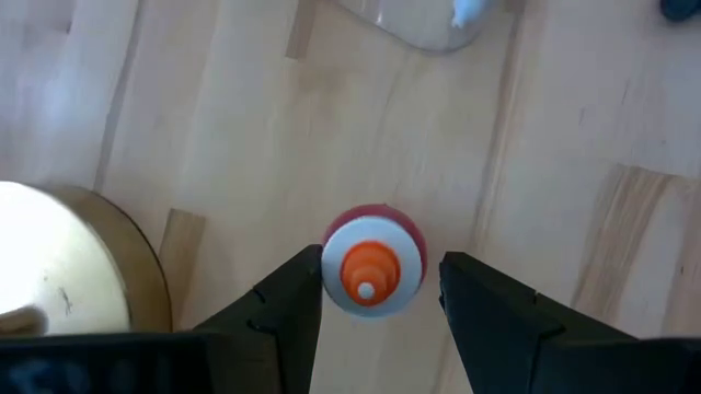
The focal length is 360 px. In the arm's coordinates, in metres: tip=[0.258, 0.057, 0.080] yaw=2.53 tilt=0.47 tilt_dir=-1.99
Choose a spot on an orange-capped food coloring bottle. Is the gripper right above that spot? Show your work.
Orange-capped food coloring bottle: pixel (372, 273)
Spot straight below the gripper: (386, 262)
Gap right in the picture ≈ -0.003 m
Gap up in the picture ≈ -0.002 m
Picture right, in the arm's axes = (cos(yaw), sin(yaw)) = (cos(2.53), sin(2.53)) = (-0.819, 0.574)
Picture up, in the arm's axes = (-sin(yaw), cos(yaw)) = (-0.574, -0.819)
Move = gap right × picture right + gap up × picture up = -0.003 × (-0.819, 0.574) + (-0.002) × (-0.574, -0.819) = (0.004, 0.000) m
New position = tip + move = (0.258, 0.057) + (0.004, 0.000) = (0.262, 0.057) m
Length of the move = √(0.004² + 0.000²) = 0.004 m
Lined up (within 0.02 m)? 0.004 < 0.02, so yes
